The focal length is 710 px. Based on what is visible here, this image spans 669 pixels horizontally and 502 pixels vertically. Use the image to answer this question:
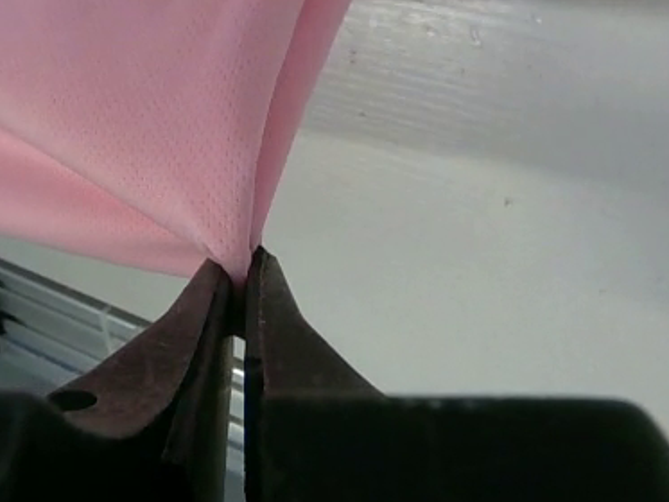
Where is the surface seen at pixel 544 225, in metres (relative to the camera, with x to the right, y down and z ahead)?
(0.071, -0.009, 0.249)

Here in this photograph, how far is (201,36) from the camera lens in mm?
160

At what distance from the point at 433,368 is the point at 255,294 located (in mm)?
209

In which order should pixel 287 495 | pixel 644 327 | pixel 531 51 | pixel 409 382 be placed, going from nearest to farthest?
pixel 287 495 → pixel 531 51 → pixel 644 327 → pixel 409 382

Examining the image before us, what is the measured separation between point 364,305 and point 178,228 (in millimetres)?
167

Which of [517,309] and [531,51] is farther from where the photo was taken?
[517,309]

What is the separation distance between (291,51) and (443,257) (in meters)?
0.135

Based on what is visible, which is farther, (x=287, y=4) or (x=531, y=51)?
(x=531, y=51)

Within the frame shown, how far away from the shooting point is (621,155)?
0.734ft

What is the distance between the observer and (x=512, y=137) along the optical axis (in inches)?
9.27

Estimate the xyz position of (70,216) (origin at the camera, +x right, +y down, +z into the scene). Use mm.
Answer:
(-71, -9, 185)

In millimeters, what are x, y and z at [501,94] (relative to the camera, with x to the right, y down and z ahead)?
(53, -51, 228)

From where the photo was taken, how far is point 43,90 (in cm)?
17.3

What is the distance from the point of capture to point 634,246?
240mm

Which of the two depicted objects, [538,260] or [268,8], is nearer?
[268,8]

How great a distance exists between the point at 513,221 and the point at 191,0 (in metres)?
0.140

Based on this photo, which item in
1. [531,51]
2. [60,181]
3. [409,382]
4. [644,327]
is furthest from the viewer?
[409,382]

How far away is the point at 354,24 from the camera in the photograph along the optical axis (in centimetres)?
23.5

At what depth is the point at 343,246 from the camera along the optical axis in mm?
295

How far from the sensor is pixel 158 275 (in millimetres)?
362

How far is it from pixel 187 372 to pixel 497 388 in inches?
9.34

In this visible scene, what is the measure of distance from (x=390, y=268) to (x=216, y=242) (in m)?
0.154

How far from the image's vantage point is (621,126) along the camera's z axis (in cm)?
21.9
